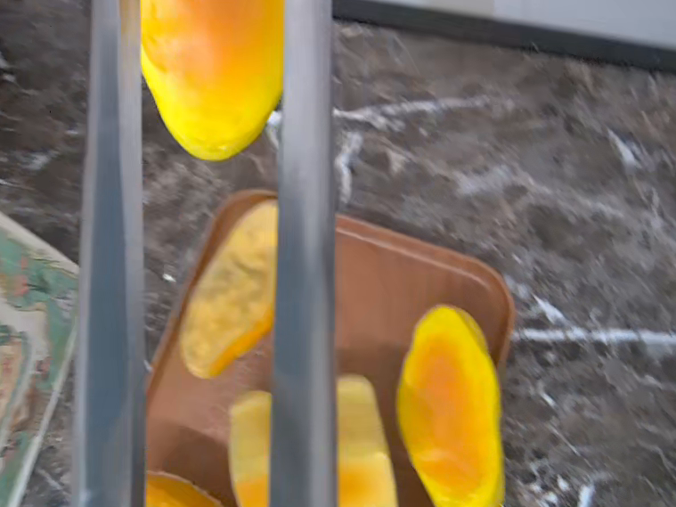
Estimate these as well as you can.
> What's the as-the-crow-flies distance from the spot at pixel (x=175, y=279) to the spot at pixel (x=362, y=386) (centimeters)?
16.6 centimeters
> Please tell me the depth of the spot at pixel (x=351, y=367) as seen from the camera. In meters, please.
0.432 meters
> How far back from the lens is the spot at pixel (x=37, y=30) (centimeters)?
52.3 centimeters
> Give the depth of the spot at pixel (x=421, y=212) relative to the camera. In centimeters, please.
47.0 centimeters
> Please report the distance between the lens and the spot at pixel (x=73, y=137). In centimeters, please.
49.0 centimeters
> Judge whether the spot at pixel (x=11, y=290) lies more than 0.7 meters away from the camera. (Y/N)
N
